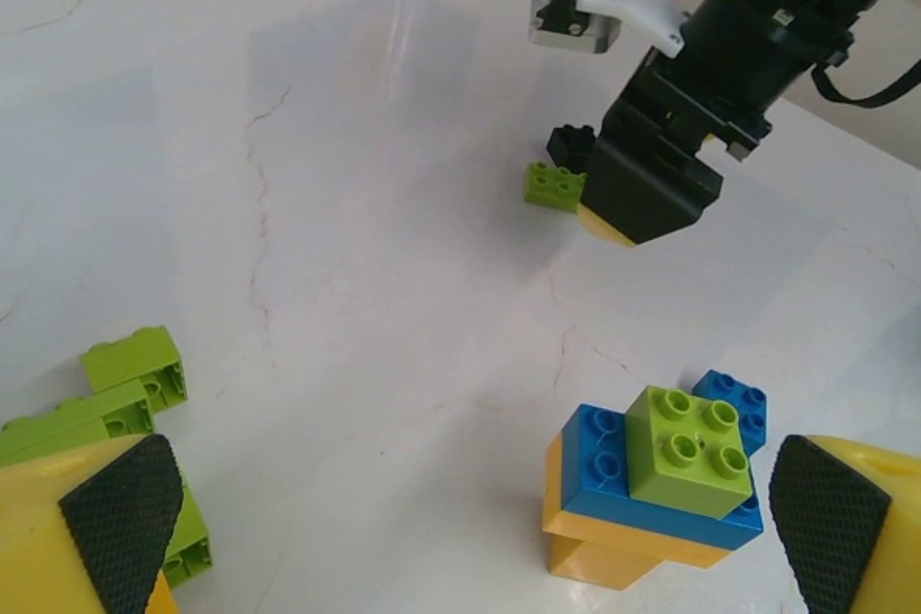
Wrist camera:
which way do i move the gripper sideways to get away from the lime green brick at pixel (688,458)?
Left
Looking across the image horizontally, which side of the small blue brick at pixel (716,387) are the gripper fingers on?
Left
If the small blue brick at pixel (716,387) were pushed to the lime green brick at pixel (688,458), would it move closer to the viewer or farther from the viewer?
Closer
